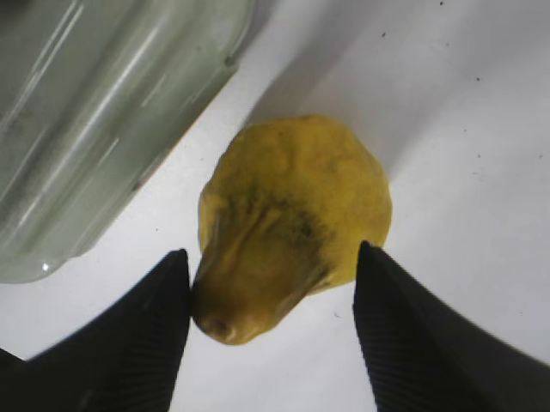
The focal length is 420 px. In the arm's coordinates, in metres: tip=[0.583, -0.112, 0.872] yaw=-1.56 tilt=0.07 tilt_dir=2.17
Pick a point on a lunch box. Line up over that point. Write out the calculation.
Lunch box: pixel (95, 112)
Spot straight below the gripper: (272, 278)
Error right in the image ≈ -0.050 m
Error up in the image ≈ 0.044 m
Image right, in the arm's axes = (cos(yaw), sin(yaw)) = (cos(-1.56), sin(-1.56)) = (0.011, -1.000)
Image up, in the arm's axes = (-sin(yaw), cos(yaw)) = (1.000, 0.011)
Move = error right * image right + error up * image up = -0.050 * (0.011, -1.000) + 0.044 * (1.000, 0.011) = (0.043, 0.050) m
New position = tip + move = (0.583, -0.112) + (0.043, 0.050) = (0.626, -0.062) m
Length of the move = sqrt(0.043^2 + 0.050^2) = 0.066 m
Lined up before the move (within 0.02 m)? 0.066 >= 0.02, so no
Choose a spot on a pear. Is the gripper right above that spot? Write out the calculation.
Pear: pixel (289, 224)
Spot straight below the gripper: (272, 278)
Error right in the image ≈ 0.004 m
Error up in the image ≈ 0.013 m
Image right, in the arm's axes = (cos(yaw), sin(yaw)) = (cos(-1.56), sin(-1.56)) = (0.011, -1.000)
Image up, in the arm's axes = (-sin(yaw), cos(yaw)) = (1.000, 0.011)
Move = error right * image right + error up * image up = 0.004 * (0.011, -1.000) + 0.013 * (1.000, 0.011) = (0.013, -0.004) m
New position = tip + move = (0.583, -0.112) + (0.013, -0.004) = (0.596, -0.116) m
Length of the move = sqrt(0.013^2 + (-0.004)^2) = 0.014 m
Lined up (within 0.02 m)? 0.014 < 0.02, so yes
